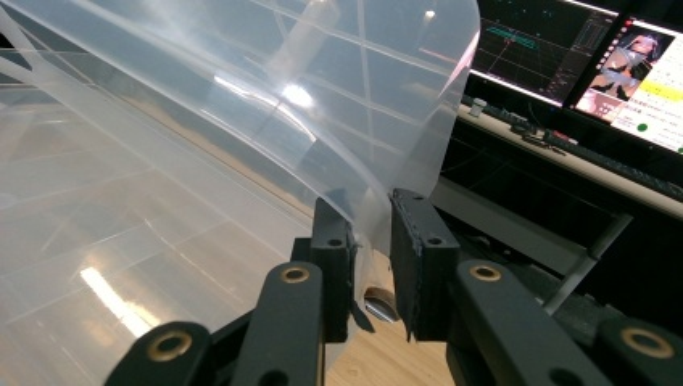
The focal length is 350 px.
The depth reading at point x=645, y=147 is 1.27 meters.
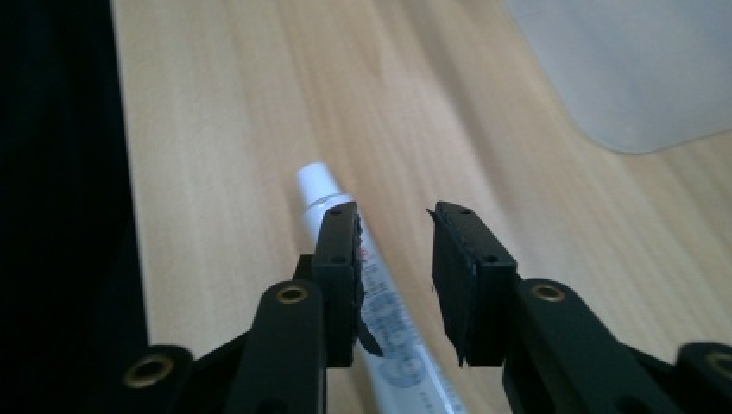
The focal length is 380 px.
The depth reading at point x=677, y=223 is 0.16 meters.
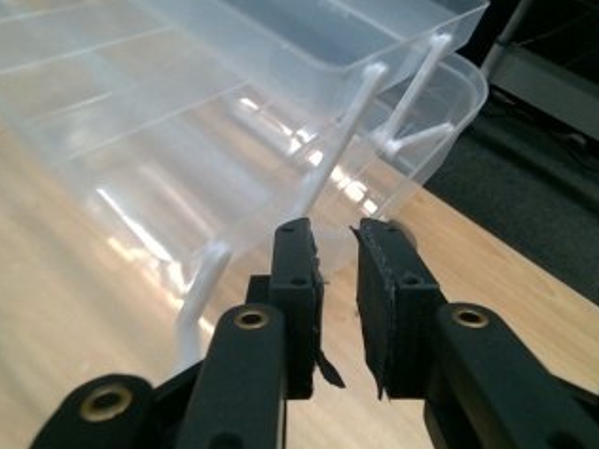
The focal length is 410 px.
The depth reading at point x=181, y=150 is 0.39 meters.
